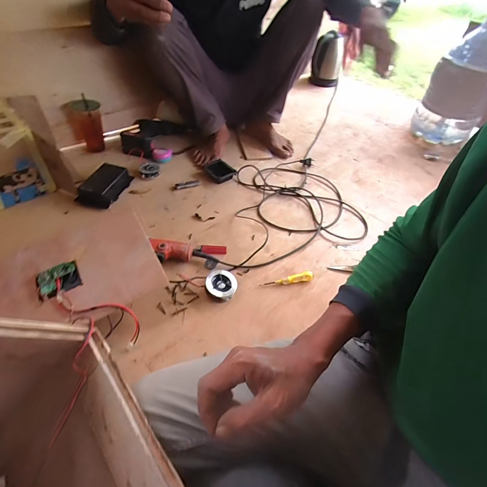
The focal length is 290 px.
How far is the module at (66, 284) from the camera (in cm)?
59.1
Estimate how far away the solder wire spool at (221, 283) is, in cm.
68.3
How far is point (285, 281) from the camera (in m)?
0.70
